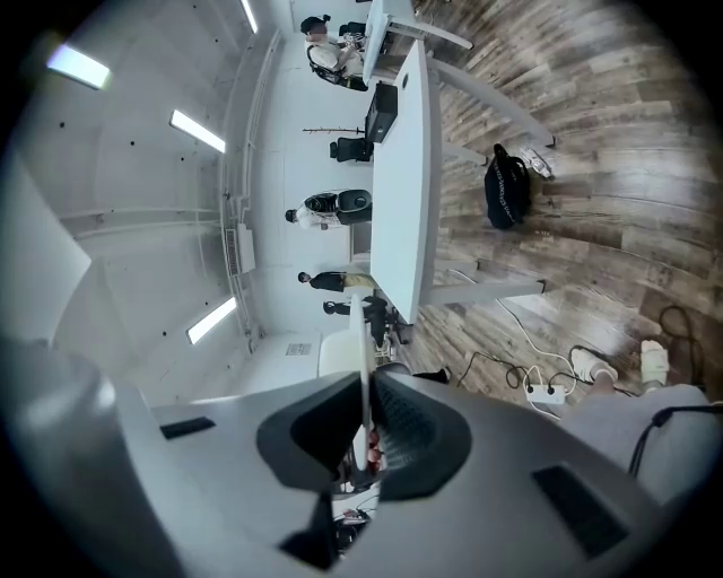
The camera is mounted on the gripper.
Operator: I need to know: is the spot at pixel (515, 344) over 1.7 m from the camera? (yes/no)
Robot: no
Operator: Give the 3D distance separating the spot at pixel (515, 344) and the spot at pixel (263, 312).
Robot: My estimate is 4.45 m.
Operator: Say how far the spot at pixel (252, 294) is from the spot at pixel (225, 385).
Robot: About 2.03 m apart.
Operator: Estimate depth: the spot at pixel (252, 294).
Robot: Close to 3.52 m.
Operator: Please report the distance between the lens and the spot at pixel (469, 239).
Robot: The depth is 1.08 m.
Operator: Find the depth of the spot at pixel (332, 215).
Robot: The camera is 1.93 m from the spot at pixel (332, 215).
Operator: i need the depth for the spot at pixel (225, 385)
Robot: The depth is 2.27 m.
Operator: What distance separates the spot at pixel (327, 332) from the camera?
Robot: About 4.14 m.
